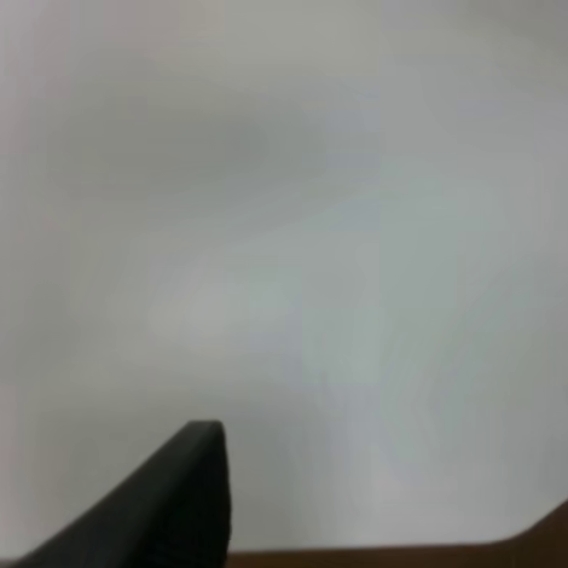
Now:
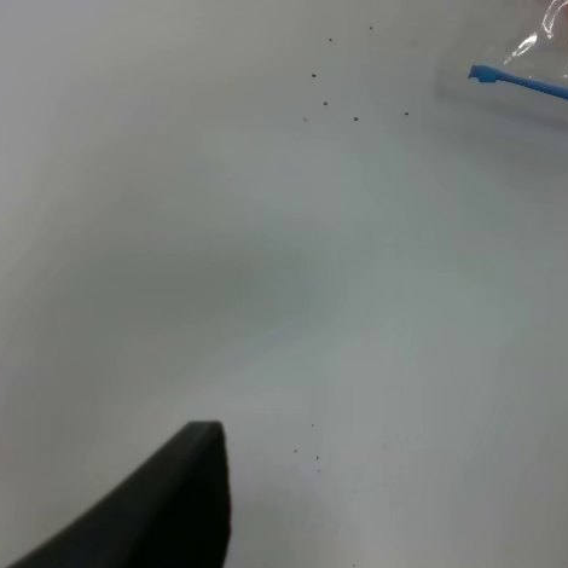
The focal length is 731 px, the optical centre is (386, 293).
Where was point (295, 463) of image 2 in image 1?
[298, 362]
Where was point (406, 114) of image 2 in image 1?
out of view
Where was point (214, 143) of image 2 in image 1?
out of view
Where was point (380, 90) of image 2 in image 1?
out of view
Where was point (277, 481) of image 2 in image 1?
[279, 381]
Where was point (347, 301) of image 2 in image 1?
[356, 181]
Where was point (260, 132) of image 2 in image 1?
out of view
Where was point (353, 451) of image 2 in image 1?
[361, 350]
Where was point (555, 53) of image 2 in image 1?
out of view
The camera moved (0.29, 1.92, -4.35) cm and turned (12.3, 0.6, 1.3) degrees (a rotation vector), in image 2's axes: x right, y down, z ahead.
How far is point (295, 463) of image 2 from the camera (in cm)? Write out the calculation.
Match in image 1: (298, 362)
Lens distortion: small
With the camera's turn undone = (298, 362) rotated by (-12.3, -0.6, -1.3) degrees = (290, 529)
Shift in y = 529 - 463 = 66 px
Pixels from centre = 529 - 293 = 236 px
Depth = (focal length · move down - pixels from centre · move ahead) / shift = (731 · 1.92 - 236 · (-4.35)) / 66 = (1403.52 - (-1026.6)) / 66 = 2430.12 / 66 = 36.8 cm
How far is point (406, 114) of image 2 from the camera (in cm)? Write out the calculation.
Match in image 1: out of view, so can't triangulate
Depth by eye ≈ 48.1 cm
